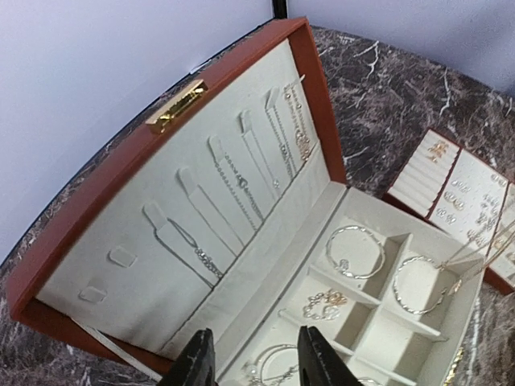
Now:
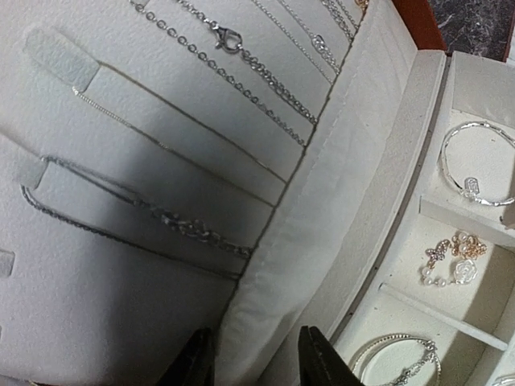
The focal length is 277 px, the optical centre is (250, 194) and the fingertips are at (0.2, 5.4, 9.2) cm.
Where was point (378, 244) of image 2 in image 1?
[281, 287]
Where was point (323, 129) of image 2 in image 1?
[266, 225]
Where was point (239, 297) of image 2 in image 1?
[211, 297]
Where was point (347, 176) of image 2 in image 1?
[272, 248]
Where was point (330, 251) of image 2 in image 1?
[256, 285]
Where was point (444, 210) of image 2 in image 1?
[322, 275]
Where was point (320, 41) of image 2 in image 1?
[277, 182]
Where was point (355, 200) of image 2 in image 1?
[273, 261]
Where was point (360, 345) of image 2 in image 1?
[264, 349]
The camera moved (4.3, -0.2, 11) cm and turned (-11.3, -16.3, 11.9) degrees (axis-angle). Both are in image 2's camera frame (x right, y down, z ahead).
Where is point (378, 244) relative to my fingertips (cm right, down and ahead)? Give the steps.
In image 1: (281, 287)
Lens distortion: noticeable, but triangulation still works here
With the camera's turn undone = (281, 287) rotated by (11.3, 16.3, -11.9) degrees = (376, 217)
Shift in y = 217 − 244 = -27 px
Pixels from centre = 217 − 194 = 23 px
Depth = (focal length × move down − pixels from centre × move ahead) ÷ shift = (277 × (-0.2) − 23 × 11) ÷ (-27) = (-55.4 − 253) ÷ (-27) = -308.4 ÷ (-27) = 11.4 cm
Right of the camera ≈ 5.8 cm
Down from the camera ≈ 2.3 cm
From the fingertips = (right, down, depth) − fingertips = (5.8, 2.3, 11.4) − (0.2, 5.4, 9.2) = (5.6, -3.1, 2.2) cm
Would the fingertips close on that exact spot? no
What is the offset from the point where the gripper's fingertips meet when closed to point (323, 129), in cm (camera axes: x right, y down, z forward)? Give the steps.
In image 1: (266, 225)
Lens distortion: too large to triangulate
Depth ≈ 9.4 cm
Right of the camera ≈ 2.6 cm
Down from the camera ≈ -2.3 cm
From the fingertips = (right, down, depth) − fingertips = (2.6, -2.3, 9.4) − (0.2, 5.4, 9.2) = (2.4, -7.7, 0.2) cm
Would the fingertips close on that exact spot? no
